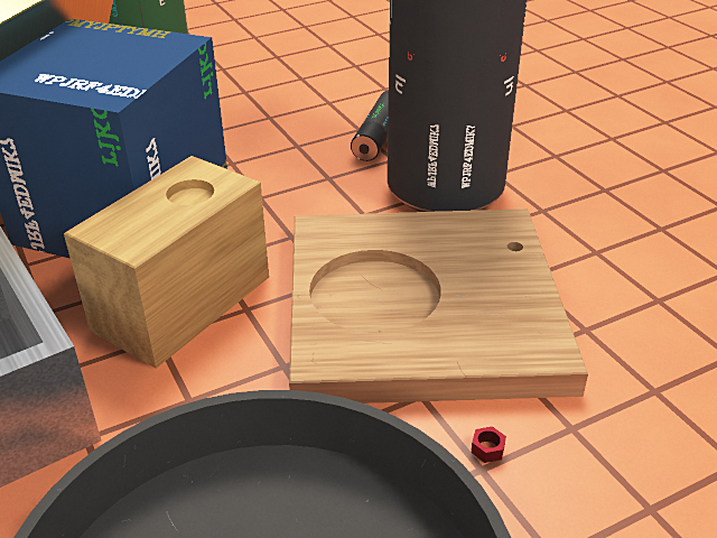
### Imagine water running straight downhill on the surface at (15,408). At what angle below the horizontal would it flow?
90 deg.

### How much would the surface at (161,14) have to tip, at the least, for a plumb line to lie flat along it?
0 deg.

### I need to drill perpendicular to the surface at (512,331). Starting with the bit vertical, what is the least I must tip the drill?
0 deg.

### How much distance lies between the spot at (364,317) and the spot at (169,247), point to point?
8 centimeters.

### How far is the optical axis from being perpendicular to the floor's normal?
38 deg.

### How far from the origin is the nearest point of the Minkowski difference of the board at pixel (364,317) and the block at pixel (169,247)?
1 centimeter.

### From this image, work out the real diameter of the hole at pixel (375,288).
5 centimeters.

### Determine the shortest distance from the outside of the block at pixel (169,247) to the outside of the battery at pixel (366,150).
9 centimeters.

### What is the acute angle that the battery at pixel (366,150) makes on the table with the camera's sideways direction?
73 deg.

